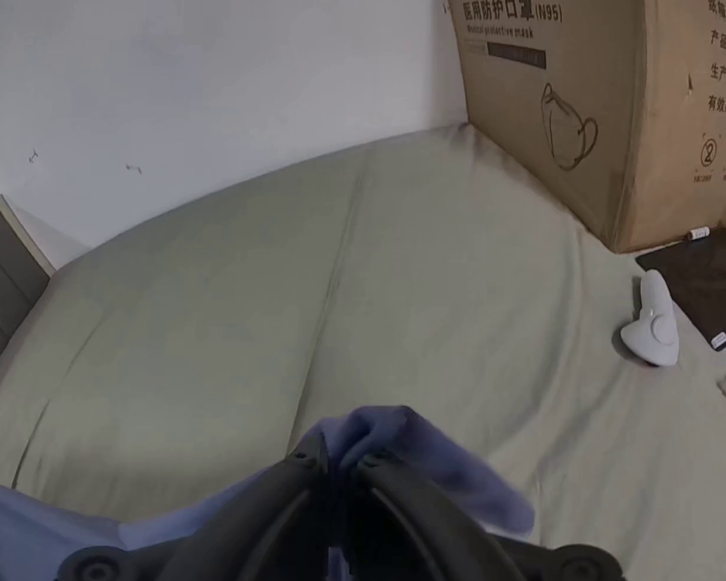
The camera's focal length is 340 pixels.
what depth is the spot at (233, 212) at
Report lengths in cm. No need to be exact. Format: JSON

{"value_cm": 69}

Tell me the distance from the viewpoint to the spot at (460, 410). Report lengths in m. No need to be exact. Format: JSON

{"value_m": 0.27}

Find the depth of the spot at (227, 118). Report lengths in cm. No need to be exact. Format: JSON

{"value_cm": 74}

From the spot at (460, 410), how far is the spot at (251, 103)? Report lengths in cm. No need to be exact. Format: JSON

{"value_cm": 81}

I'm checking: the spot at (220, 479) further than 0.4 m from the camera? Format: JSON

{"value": false}

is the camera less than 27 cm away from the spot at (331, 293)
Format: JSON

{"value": false}

